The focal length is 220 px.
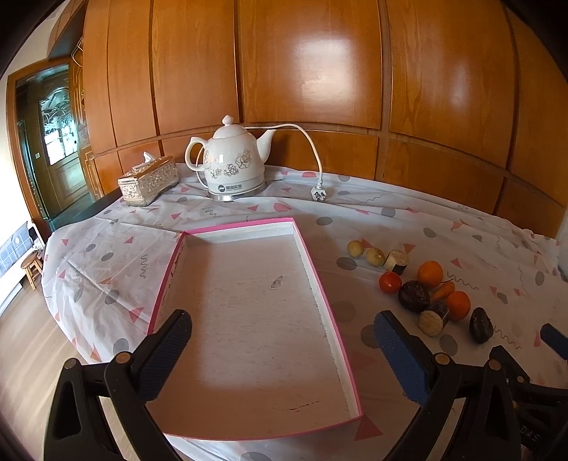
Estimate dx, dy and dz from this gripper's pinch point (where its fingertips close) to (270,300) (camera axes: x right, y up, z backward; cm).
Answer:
(-1.3, -2.8, -11.9)

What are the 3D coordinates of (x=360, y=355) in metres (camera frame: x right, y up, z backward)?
(0.079, -0.109, -0.188)

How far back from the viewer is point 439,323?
0.181 metres

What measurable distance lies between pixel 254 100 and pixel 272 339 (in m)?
0.562

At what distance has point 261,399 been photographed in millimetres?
156

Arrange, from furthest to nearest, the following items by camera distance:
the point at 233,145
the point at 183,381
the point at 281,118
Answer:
the point at 281,118
the point at 233,145
the point at 183,381

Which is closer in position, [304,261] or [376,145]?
[304,261]

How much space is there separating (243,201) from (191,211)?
0.121 metres

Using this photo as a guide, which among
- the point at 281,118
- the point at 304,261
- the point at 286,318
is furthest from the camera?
the point at 281,118

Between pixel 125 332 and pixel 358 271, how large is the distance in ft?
1.051

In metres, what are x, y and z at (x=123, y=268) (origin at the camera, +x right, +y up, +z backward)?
(-0.277, -0.038, -0.306)

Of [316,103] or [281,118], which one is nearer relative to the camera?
[316,103]

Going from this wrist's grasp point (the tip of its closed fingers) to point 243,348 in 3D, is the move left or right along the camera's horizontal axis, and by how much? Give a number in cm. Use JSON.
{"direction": "left", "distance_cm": 3.8}

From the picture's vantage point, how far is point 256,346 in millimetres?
201

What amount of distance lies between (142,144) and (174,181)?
0.333m

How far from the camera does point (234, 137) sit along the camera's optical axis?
0.430 meters

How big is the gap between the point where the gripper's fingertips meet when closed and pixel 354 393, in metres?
0.096

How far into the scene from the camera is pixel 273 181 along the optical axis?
1.838 ft

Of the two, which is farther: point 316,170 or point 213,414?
point 316,170

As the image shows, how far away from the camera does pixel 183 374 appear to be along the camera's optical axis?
0.172 m

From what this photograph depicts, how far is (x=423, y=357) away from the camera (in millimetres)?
62

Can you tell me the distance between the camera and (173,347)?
0.271 feet

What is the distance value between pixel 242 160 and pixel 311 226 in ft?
0.703

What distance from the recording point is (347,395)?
0.486ft

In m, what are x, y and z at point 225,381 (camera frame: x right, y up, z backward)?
(-0.052, -0.125, -0.169)

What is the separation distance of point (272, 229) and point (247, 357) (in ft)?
0.686

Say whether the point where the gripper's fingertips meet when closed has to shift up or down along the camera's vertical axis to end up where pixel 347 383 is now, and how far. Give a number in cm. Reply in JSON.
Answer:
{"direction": "down", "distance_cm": 8.0}
